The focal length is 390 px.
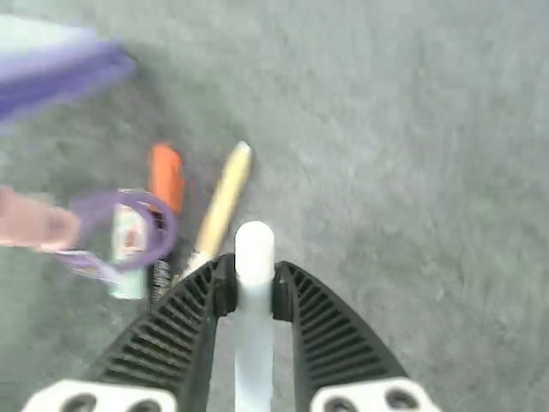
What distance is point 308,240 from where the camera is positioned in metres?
0.23

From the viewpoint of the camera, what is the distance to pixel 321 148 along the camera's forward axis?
0.24m

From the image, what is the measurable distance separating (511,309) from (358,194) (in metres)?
0.11

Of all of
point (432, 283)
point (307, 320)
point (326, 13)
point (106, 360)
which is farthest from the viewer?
point (326, 13)

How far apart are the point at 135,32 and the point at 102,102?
51 millimetres

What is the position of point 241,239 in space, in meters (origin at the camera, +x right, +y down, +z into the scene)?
(-0.013, 0.010, 0.124)

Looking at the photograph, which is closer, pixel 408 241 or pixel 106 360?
pixel 106 360

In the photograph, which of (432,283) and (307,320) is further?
(432,283)

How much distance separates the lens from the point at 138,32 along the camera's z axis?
0.25 metres

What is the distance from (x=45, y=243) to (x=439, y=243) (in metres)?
0.20

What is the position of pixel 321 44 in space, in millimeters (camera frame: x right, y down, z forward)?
(25, -106, 253)

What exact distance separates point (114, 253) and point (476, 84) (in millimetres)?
246

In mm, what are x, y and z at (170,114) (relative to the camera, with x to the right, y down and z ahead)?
(-70, -58, 243)

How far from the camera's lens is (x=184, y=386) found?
0.261ft

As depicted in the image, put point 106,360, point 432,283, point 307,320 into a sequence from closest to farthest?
1. point 106,360
2. point 307,320
3. point 432,283

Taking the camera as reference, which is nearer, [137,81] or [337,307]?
[337,307]

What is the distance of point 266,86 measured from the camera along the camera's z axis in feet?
0.81

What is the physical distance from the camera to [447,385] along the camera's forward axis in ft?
0.72

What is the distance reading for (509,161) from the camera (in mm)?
245

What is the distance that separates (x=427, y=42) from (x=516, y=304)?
173 millimetres

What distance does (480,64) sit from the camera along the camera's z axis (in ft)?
0.83

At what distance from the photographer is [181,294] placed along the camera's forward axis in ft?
0.36

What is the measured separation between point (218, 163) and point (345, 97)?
0.09m
